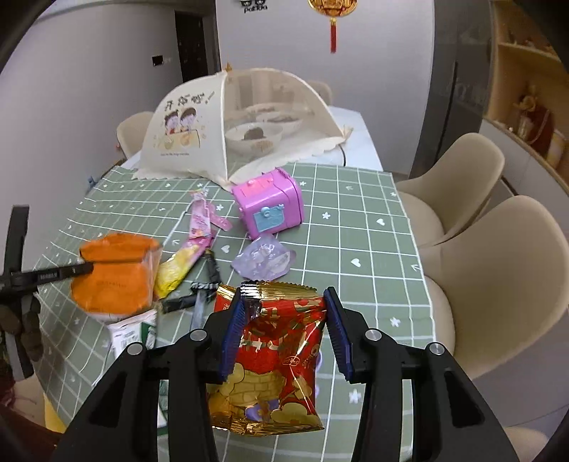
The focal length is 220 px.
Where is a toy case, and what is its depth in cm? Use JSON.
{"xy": [270, 209], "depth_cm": 30.2}
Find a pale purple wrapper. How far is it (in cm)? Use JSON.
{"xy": [265, 261], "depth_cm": 30.9}
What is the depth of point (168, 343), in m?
0.227
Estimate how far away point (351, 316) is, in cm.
9.0
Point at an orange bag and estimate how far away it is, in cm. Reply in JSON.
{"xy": [114, 277], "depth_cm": 20.8}
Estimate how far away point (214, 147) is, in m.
0.436
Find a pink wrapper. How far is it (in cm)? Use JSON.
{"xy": [200, 222], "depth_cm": 34.0}
